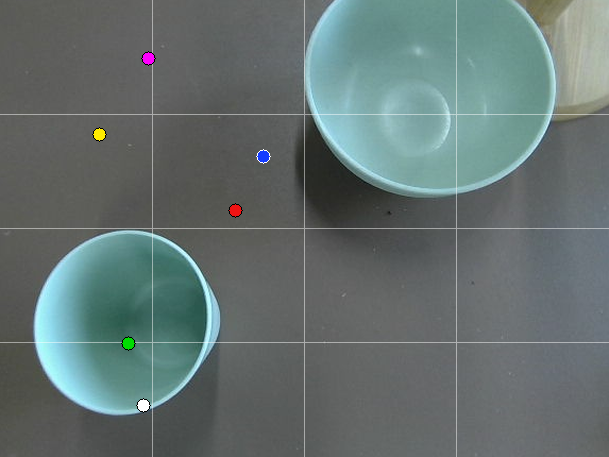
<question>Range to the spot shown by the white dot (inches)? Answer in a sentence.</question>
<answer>It's roughly 8in from the lens.</answer>
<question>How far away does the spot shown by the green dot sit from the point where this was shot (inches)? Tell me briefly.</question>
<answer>11in.</answer>
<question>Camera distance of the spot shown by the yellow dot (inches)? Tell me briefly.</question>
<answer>Approximately 12in.</answer>
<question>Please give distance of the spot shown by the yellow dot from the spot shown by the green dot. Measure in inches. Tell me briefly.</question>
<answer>About 5in, straight-line.</answer>
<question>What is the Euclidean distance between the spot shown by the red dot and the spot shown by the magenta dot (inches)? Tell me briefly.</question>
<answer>5in or so.</answer>
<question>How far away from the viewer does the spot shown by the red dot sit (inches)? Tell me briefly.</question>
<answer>Roughly 12in.</answer>
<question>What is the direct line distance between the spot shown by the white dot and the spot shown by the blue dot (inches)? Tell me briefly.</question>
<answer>Roughly 6in in a straight line.</answer>
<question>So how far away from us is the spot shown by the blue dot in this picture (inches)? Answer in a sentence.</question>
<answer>Its depth is about 12in.</answer>
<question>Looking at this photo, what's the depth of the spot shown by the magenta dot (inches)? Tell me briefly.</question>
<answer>Maybe 13in.</answer>
